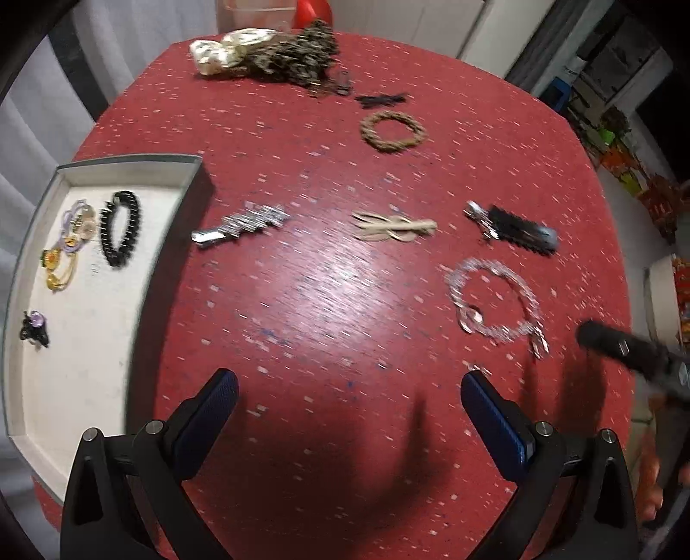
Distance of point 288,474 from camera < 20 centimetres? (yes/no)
yes
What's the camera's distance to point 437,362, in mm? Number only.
158
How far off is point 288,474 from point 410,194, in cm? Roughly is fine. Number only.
21
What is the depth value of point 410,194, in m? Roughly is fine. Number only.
0.19
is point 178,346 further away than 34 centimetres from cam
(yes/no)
no
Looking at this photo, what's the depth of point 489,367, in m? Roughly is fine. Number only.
0.16
